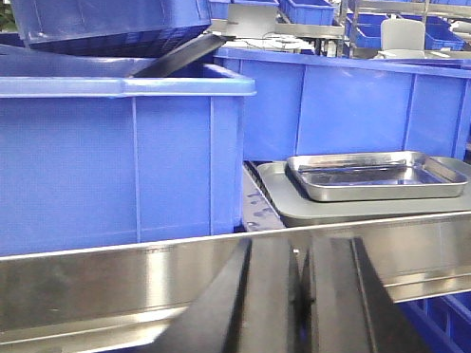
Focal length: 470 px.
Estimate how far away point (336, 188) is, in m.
0.600
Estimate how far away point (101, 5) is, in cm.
88.0
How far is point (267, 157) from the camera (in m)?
0.763
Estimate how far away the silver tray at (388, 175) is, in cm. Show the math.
Real span ≈ 24.0 cm
Edge pixels: (295, 179), (460, 173)
Apparent span = sqrt((460 - 295)^2 + (179 - 173)^2) = 165 px
Depth = focal length * real span / apparent span = 470 * 24.0 / 165 = 68.4 cm
